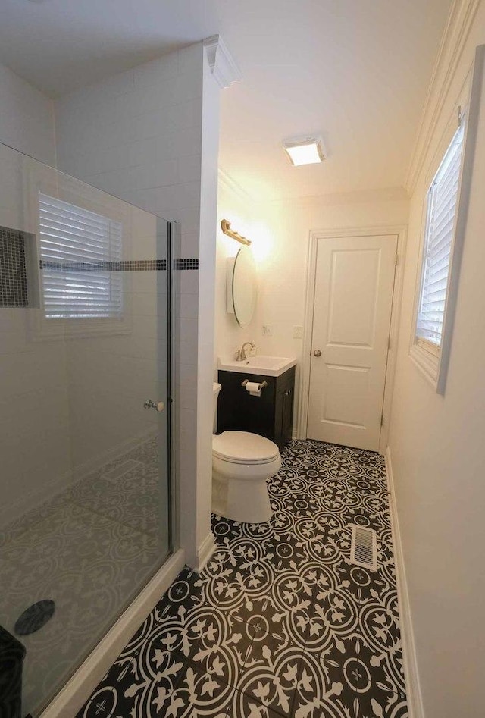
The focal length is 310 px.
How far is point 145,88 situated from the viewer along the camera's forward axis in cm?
145

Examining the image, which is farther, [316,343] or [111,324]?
[316,343]

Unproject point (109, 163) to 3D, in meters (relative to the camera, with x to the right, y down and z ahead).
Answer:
(-0.68, -1.00, 1.56)

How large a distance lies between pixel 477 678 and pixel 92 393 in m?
1.65

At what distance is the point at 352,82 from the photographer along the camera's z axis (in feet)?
4.85

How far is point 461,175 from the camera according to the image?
97 centimetres

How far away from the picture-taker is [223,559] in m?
1.62

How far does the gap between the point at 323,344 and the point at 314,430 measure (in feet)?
2.88

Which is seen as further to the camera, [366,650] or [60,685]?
[366,650]

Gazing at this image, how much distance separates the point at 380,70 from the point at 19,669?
102 inches

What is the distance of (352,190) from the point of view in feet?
8.82

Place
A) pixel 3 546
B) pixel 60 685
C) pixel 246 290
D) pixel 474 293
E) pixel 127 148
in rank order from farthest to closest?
pixel 246 290 → pixel 127 148 → pixel 3 546 → pixel 60 685 → pixel 474 293

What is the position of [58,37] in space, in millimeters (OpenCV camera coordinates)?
(-798, -1395, 1324)

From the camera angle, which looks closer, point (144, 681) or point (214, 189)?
point (144, 681)

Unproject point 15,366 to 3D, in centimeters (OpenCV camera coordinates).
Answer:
(-104, 3, 139)

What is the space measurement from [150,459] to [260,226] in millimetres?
2491

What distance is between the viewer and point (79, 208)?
51.5 inches

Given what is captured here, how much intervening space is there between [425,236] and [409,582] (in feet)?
5.85

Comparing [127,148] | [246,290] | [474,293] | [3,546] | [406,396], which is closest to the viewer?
[474,293]

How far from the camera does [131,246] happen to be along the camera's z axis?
4.57 feet

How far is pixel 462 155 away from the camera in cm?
99

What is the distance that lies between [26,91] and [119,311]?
4.32 feet

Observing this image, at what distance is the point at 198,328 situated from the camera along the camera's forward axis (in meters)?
1.42
